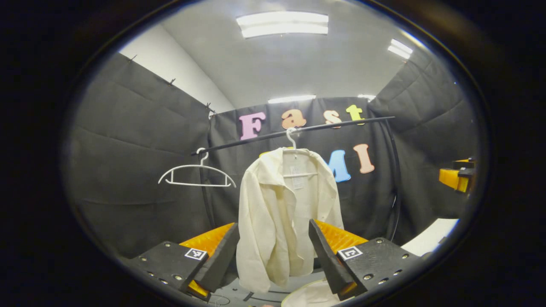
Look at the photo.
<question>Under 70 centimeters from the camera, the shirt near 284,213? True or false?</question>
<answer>true</answer>
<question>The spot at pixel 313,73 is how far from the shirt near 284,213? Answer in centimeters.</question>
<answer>Best guess: 265.8 centimeters.</answer>
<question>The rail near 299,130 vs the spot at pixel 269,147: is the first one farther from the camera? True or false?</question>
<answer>false</answer>
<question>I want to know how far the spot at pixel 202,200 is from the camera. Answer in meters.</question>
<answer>Around 1.072 meters.</answer>
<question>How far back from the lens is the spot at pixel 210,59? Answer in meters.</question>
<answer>I'd say 1.494 meters.</answer>
